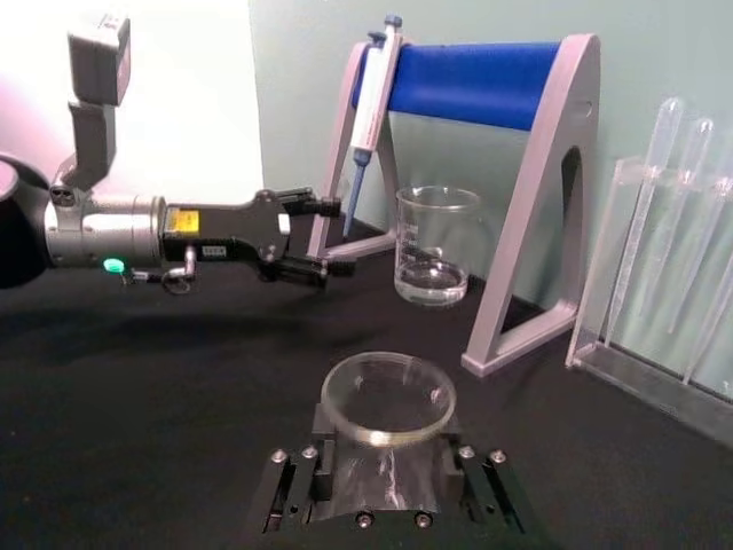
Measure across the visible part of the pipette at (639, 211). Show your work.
True size ≈ 18.3 cm
Edges: (610, 307), (675, 98)
Size in pixels = √((675 - 610)² + (307 - 98)²) = 219 px
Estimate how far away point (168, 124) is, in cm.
94.3
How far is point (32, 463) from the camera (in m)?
0.300
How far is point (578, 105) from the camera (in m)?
0.342
